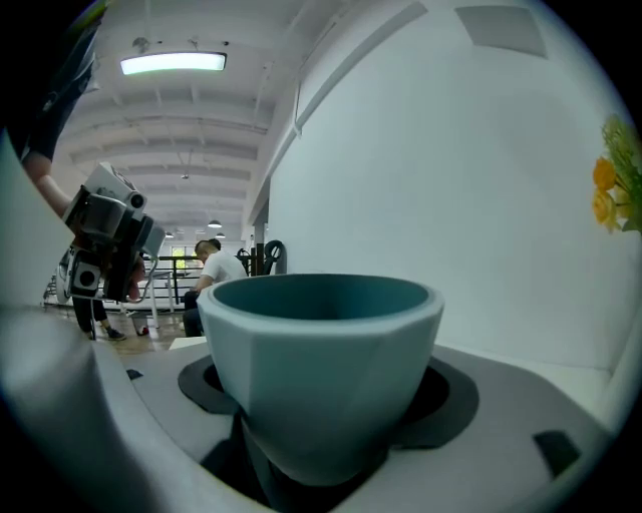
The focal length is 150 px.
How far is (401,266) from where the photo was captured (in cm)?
43.1

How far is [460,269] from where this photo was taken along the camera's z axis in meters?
0.284

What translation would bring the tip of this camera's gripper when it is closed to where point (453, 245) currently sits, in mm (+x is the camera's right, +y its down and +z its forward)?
(327, -82, 192)

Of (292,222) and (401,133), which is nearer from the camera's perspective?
(401,133)

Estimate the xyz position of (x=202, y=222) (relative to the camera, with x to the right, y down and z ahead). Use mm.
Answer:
(-4271, -1252, 4527)

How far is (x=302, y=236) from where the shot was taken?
3.427 feet

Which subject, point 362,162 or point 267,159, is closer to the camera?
point 362,162

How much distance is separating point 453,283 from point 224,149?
4.470 metres

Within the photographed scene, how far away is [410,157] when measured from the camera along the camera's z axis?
37.6cm

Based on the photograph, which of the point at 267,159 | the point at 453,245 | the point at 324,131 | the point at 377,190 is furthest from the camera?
the point at 267,159

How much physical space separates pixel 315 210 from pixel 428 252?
2.190 ft

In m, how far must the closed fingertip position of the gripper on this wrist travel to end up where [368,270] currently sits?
0.478

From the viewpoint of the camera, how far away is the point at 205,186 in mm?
3728

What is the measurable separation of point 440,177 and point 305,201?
0.828 m

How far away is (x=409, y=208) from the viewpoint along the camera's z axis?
40.1cm

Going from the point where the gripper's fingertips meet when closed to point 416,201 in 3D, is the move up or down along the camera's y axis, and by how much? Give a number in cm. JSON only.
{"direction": "up", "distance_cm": 21.4}

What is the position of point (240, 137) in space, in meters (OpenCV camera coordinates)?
(-1.776, -2.628, 2.557)

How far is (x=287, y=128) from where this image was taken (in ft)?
3.973

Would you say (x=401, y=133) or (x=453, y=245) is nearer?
(x=453, y=245)

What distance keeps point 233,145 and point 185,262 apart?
11.295 feet

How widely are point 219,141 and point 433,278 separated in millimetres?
4339

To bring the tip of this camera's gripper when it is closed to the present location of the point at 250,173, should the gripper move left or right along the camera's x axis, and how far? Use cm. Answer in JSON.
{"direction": "left", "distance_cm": 206.2}

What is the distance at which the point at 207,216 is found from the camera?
4.599m

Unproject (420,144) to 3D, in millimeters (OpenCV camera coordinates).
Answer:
(294, -336, 340)

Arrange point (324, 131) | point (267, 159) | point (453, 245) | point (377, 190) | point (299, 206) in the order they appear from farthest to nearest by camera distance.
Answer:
1. point (267, 159)
2. point (299, 206)
3. point (324, 131)
4. point (377, 190)
5. point (453, 245)

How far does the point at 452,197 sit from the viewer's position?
29.1cm

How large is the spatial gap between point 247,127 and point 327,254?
303.1cm
